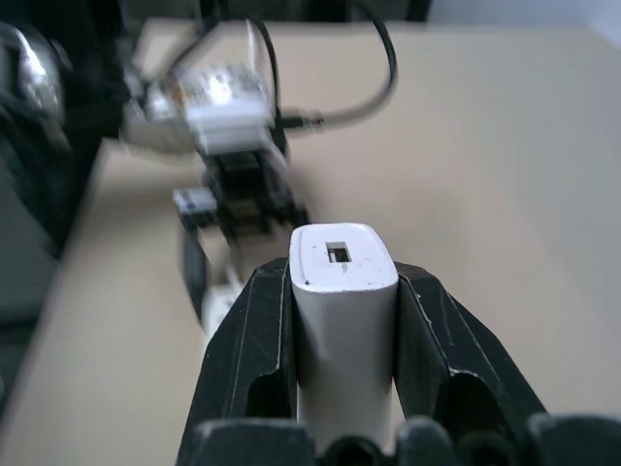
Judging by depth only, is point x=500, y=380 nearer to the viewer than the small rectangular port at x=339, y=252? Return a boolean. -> true
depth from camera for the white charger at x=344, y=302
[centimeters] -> 7.2 centimeters or so.
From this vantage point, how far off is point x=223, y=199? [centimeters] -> The camera is 25.5 centimeters from point x=223, y=199.
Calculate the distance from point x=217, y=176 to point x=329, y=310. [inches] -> About 7.9 inches, straight-line.
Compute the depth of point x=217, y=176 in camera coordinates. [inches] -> Roughly 10.0 inches from the viewpoint.
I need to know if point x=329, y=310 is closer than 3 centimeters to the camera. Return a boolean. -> false
